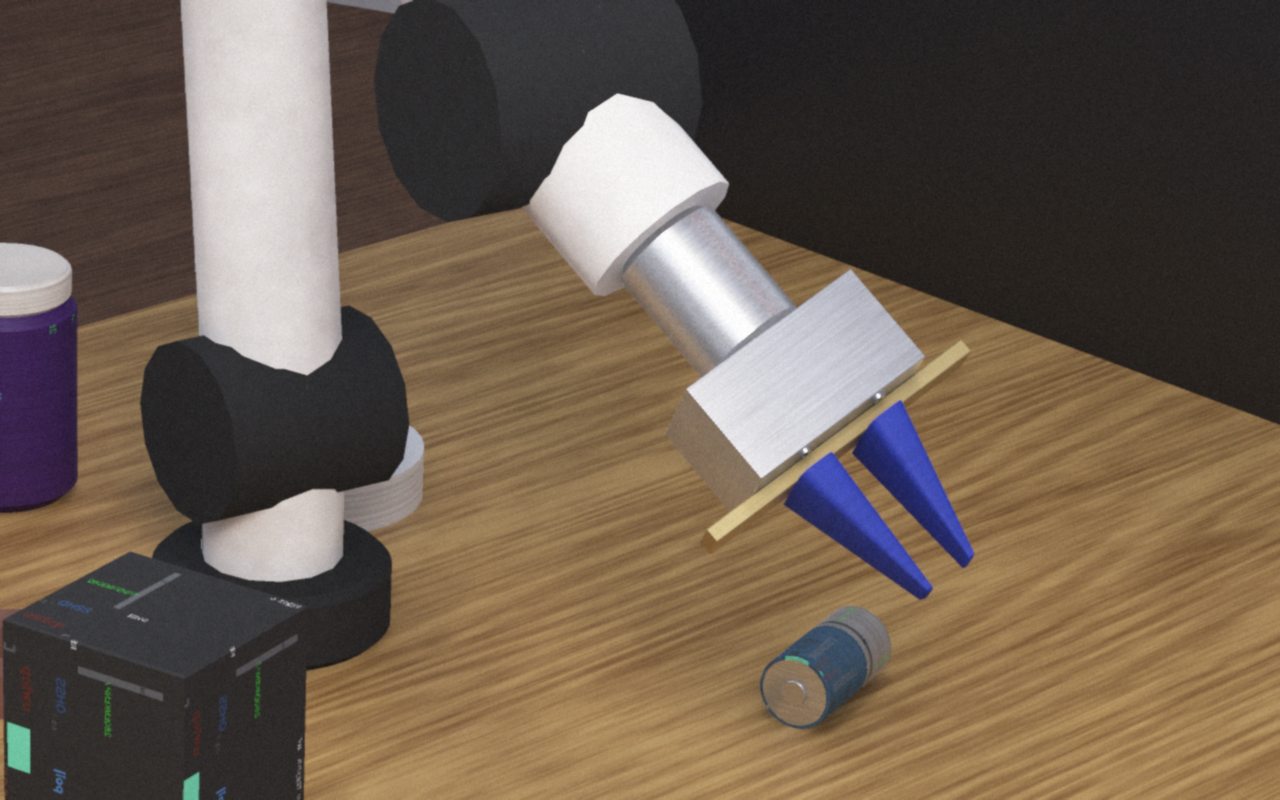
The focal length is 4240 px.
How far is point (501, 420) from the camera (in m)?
2.094
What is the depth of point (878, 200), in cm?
229.7
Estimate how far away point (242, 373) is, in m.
1.779
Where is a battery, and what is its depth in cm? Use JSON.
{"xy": [825, 667], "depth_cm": 178.1}
